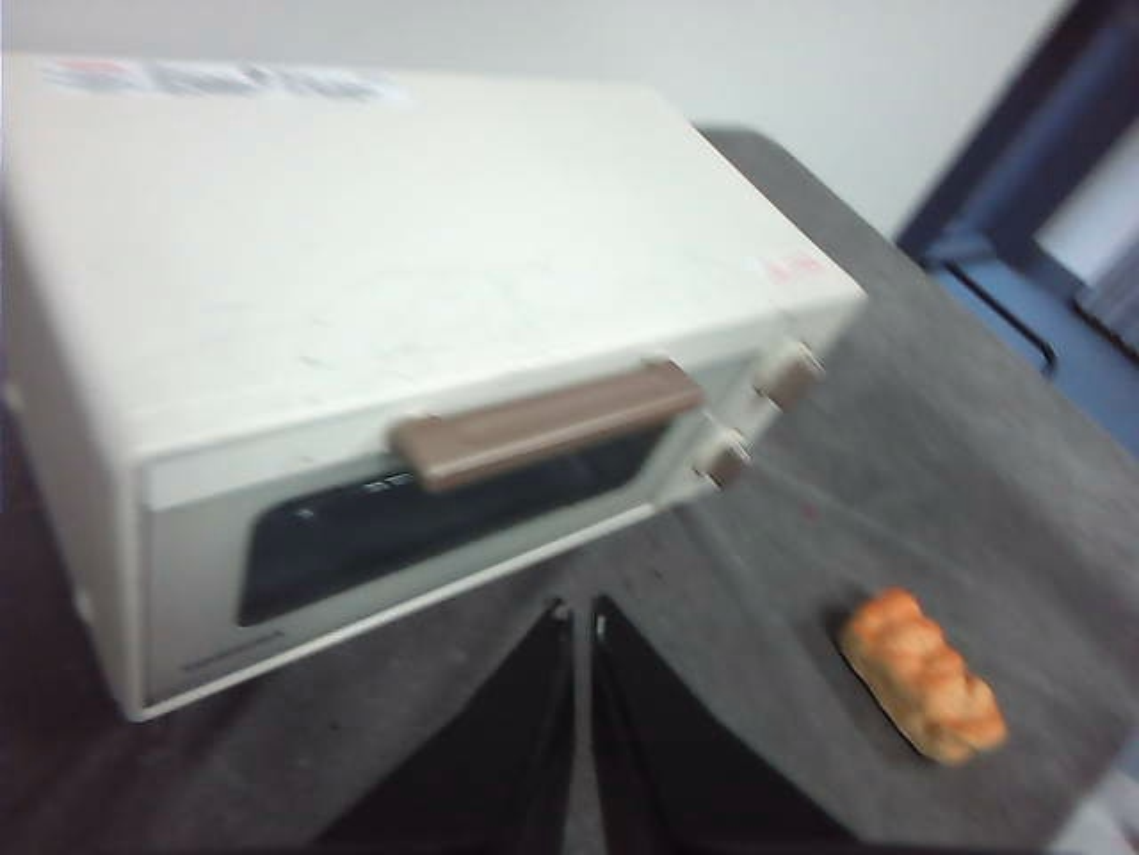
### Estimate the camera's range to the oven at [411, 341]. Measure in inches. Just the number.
11.2

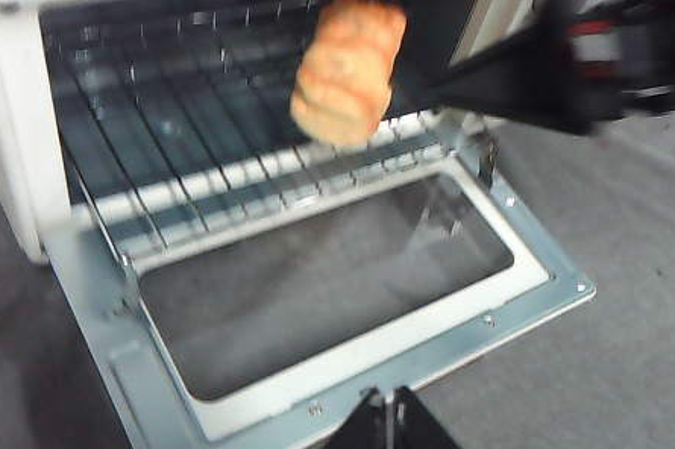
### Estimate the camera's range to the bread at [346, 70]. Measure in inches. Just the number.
15.3

